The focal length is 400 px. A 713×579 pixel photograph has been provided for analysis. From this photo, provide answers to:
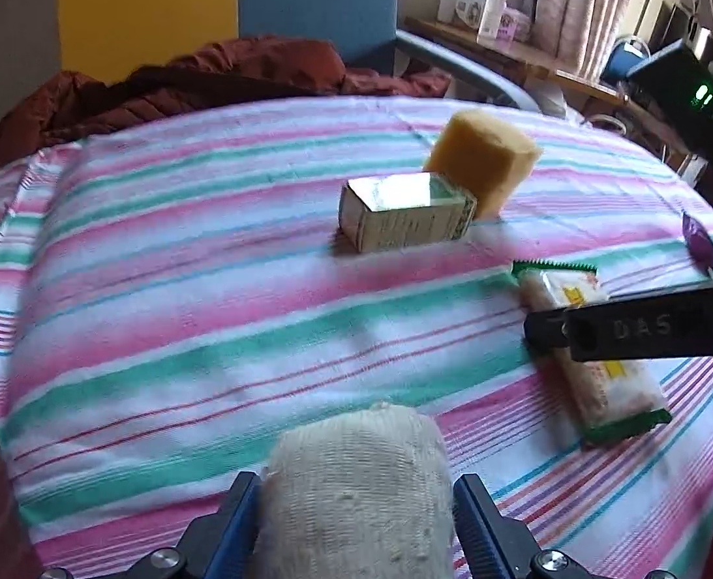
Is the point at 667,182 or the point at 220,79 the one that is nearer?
the point at 220,79

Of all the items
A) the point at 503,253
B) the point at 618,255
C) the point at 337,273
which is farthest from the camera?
the point at 618,255

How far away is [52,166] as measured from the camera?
28.4 centimetres

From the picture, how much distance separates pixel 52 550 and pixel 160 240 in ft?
0.55

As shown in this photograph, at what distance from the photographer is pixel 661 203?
1.295ft

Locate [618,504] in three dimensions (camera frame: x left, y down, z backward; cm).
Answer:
(-11.6, 8.6, -12.8)

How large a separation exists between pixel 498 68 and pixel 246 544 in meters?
1.03

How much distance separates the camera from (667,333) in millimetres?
87

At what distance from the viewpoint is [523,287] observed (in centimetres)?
20.4

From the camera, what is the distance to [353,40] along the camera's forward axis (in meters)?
0.81

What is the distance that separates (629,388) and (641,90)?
180.6cm

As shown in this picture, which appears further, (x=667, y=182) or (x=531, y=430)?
(x=667, y=182)

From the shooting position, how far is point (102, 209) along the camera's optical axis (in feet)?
0.74

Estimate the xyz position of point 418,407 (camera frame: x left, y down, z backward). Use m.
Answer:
(-0.025, 0.046, -0.153)

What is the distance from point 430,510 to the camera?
0.291 ft

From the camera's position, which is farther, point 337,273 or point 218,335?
point 337,273

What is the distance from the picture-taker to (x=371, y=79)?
1.698 ft

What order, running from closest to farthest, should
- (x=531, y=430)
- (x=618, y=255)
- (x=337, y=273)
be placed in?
(x=531, y=430), (x=337, y=273), (x=618, y=255)

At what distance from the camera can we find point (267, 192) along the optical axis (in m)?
0.25

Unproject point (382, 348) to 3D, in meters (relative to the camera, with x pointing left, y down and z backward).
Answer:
(-0.011, 0.026, -0.172)

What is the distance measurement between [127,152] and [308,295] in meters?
0.23

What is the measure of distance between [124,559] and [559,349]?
205 millimetres
